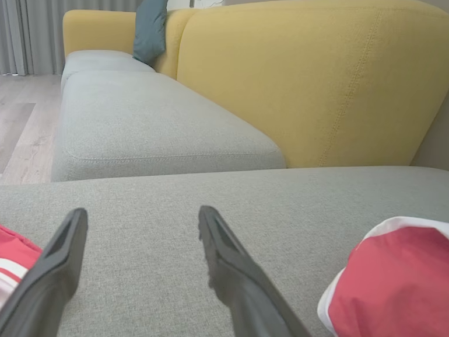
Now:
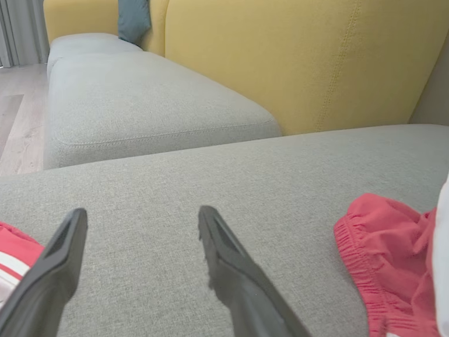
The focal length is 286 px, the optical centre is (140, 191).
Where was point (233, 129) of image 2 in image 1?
[239, 157]
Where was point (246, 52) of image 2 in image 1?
[256, 83]
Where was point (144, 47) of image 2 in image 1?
[157, 68]
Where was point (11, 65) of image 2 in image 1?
[26, 74]
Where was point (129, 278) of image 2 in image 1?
[132, 297]
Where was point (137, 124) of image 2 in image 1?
[147, 144]
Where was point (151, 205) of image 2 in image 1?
[157, 227]
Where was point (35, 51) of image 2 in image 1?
[51, 61]
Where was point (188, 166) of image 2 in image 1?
[195, 191]
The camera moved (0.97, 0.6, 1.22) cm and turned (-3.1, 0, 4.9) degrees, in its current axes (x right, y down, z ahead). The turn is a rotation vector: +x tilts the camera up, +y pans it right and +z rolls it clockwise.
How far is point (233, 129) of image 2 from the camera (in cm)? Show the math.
Same point in image 1: (239, 157)
Lens distortion: small
Corrected for the turn = (239, 157) rotated by (3.1, 0, -4.9) degrees = (236, 133)
Shift in y = 133 - 129 = 4 px, too small to triangulate
Estimated depth ≈ 64.2 cm
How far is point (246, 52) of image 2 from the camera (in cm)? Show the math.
Same point in image 1: (256, 83)
Lens distortion: small
Corrected for the turn = (256, 83) rotated by (3.1, 0, -4.9) degrees = (248, 55)
Shift in y = 55 - 52 = 3 px, too small to triangulate
Estimated depth ≈ 83.7 cm
